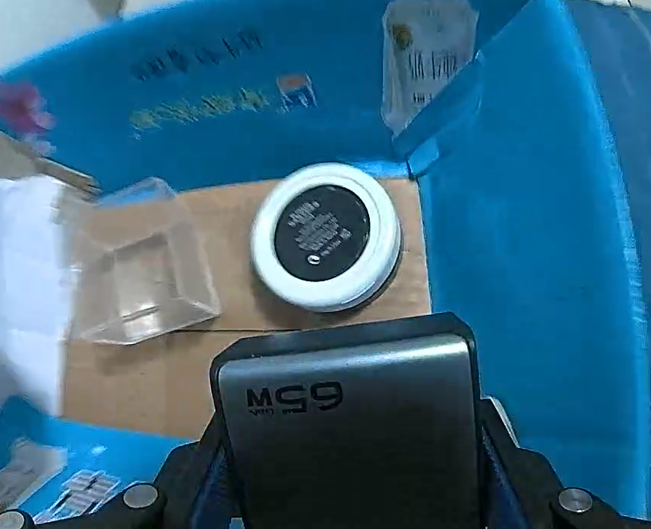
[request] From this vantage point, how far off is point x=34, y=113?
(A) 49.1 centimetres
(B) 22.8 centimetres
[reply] (B) 22.8 centimetres
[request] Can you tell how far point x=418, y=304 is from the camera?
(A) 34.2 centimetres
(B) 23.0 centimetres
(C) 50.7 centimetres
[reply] (B) 23.0 centimetres
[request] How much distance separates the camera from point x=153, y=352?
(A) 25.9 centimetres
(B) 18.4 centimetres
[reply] (A) 25.9 centimetres
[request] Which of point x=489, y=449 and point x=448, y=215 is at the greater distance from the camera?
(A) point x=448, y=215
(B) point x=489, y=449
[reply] (A) point x=448, y=215
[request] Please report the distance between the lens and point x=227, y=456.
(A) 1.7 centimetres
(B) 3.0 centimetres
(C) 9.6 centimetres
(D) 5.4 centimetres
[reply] (C) 9.6 centimetres
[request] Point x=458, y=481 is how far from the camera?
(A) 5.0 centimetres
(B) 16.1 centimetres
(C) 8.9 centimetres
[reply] (C) 8.9 centimetres
